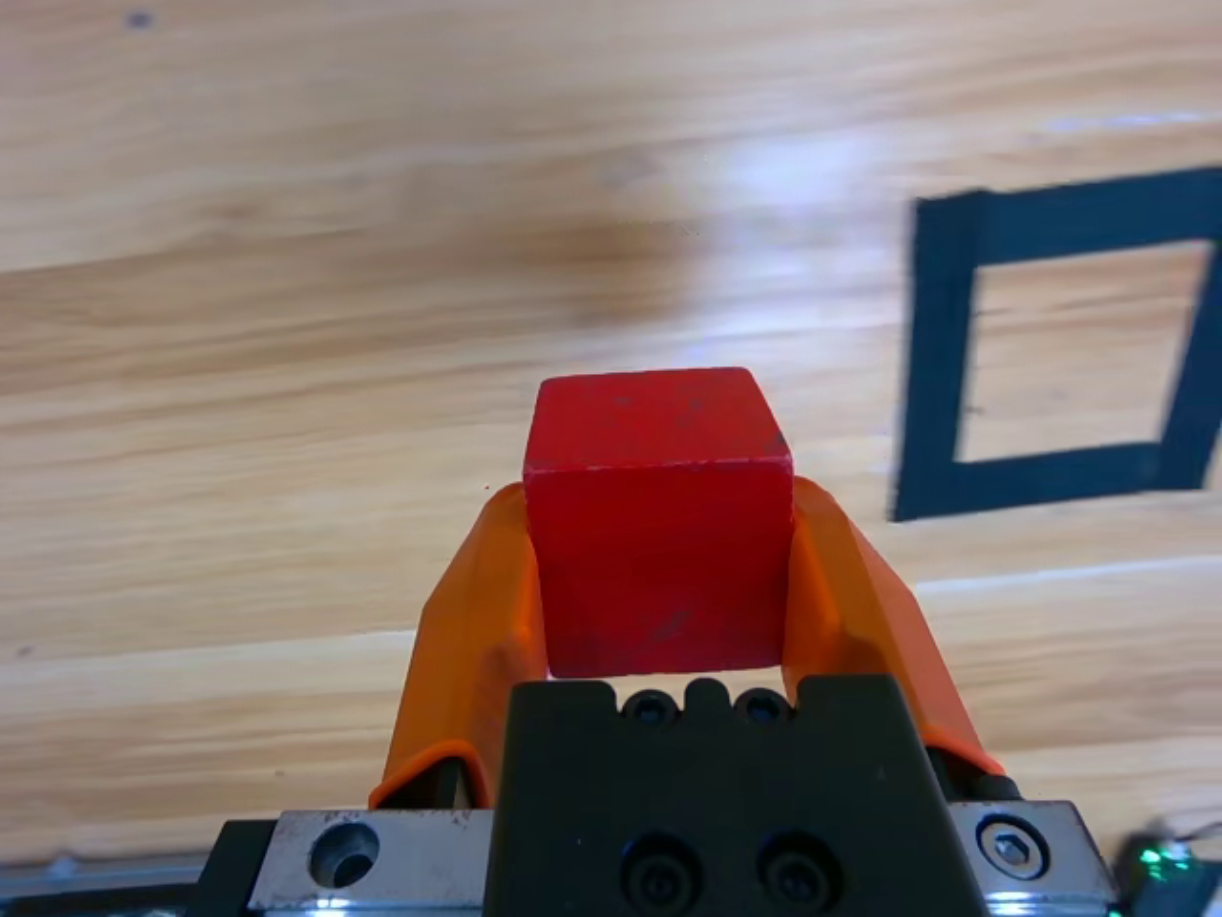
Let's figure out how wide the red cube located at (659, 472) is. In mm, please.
around 39 millimetres

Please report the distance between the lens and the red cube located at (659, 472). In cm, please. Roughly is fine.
around 11 centimetres

